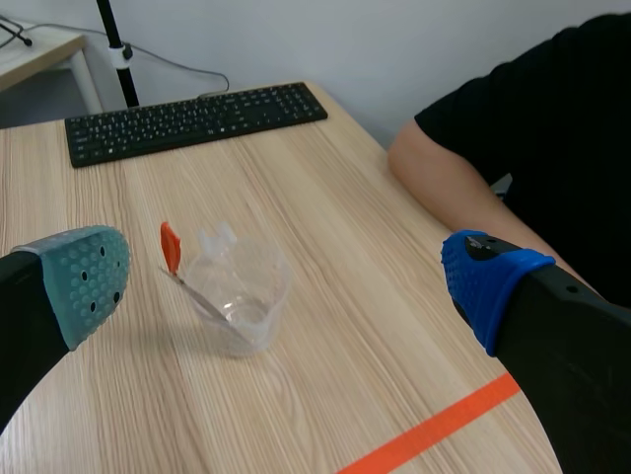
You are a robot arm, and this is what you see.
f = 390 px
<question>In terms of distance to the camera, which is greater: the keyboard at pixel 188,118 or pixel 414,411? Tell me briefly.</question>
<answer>It would be the keyboard at pixel 188,118.</answer>
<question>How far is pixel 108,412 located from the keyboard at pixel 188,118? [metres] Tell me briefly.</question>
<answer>~0.455 m</answer>
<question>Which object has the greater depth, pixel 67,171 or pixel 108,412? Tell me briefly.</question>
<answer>pixel 67,171</answer>
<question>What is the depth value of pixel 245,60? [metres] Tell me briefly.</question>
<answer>That's 0.789 m.</answer>
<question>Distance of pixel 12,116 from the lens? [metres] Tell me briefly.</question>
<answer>That's 0.939 m.</answer>
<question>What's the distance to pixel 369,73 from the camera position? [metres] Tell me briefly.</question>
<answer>That's 0.733 m.</answer>
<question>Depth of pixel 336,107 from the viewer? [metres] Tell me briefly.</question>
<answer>Close to 0.720 m.</answer>
